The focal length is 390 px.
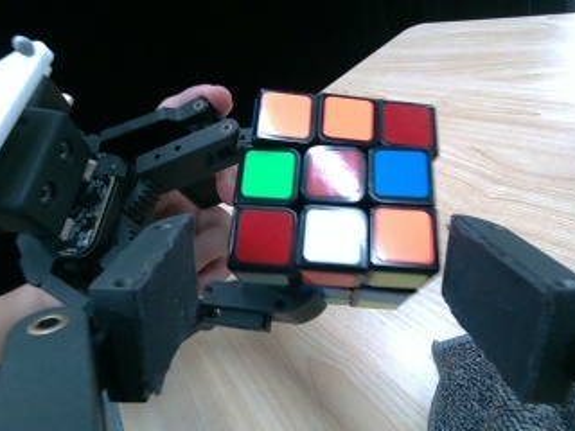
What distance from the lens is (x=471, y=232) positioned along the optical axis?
89mm

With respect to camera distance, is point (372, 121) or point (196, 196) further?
point (196, 196)

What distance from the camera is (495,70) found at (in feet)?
1.352

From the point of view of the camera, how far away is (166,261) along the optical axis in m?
0.077

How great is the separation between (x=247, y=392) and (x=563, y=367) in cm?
21.8

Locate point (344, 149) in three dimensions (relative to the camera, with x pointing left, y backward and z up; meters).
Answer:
(-0.018, -0.123, 0.021)

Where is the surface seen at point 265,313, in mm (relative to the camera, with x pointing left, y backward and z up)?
(8, -148, -37)

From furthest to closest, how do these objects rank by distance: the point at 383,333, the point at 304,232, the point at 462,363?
the point at 383,333
the point at 462,363
the point at 304,232

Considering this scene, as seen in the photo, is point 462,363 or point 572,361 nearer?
point 572,361

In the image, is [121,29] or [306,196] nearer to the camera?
[306,196]

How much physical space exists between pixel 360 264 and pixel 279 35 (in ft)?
3.594

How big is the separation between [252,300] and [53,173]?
0.282 feet

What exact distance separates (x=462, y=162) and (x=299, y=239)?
0.862 feet

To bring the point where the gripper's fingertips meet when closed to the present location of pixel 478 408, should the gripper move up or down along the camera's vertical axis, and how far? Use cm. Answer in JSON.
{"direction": "down", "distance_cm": 8.2}

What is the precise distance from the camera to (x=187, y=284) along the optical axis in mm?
88

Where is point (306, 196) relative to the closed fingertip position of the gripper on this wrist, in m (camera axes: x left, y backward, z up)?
(0.003, -0.005, 0.012)

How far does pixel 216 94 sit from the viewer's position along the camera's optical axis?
0.183 meters

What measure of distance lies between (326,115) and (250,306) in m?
0.076

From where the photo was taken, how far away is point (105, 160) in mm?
168

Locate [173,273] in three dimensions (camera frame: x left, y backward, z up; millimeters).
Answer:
(24, -81, -12)

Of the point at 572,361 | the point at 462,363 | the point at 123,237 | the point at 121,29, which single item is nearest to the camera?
the point at 572,361

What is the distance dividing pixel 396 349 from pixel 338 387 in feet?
0.133

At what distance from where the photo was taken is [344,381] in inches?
9.07

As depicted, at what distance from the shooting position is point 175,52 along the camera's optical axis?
35.56 inches

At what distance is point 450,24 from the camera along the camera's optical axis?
551 millimetres

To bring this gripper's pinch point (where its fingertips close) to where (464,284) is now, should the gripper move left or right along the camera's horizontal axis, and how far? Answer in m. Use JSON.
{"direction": "right", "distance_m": 0.032}

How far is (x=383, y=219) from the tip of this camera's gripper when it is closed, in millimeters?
20
